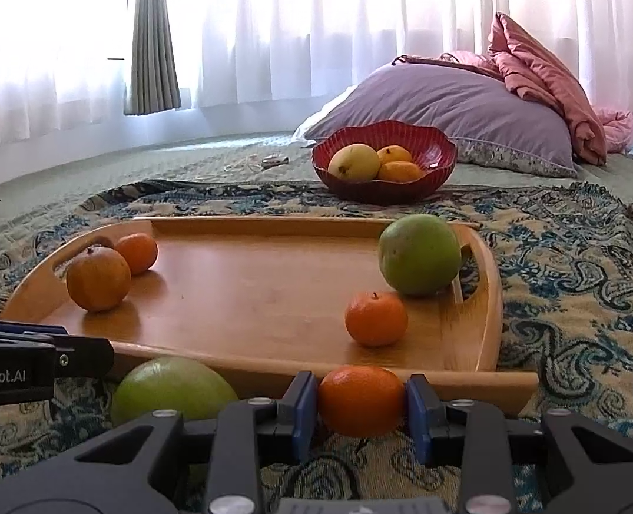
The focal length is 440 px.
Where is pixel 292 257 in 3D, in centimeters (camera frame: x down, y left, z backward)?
(0.0, 2.1, -38.9)

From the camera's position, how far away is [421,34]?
59.54 inches

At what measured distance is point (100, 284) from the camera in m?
0.291

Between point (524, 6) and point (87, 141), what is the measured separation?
180.3 cm

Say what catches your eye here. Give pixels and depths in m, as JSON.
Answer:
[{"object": "mandarin", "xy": [361, 400], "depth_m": 0.122}]

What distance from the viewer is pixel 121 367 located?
0.226 meters

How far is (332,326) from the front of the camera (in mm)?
276

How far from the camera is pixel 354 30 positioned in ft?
5.217

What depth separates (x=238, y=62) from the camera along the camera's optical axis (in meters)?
1.736

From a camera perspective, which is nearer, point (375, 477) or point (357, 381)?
point (357, 381)

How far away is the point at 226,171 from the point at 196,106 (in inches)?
43.77

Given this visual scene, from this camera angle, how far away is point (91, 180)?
1038 mm

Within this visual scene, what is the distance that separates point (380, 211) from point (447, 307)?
0.953 feet

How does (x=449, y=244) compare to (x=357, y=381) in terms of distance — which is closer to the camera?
(x=357, y=381)

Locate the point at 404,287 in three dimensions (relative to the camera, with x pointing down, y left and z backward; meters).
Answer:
(0.020, -0.060, -0.295)

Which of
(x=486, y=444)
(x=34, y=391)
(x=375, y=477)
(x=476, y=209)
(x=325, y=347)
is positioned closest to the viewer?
(x=486, y=444)

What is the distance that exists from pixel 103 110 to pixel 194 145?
446 millimetres

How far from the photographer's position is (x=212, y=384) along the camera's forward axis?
169mm
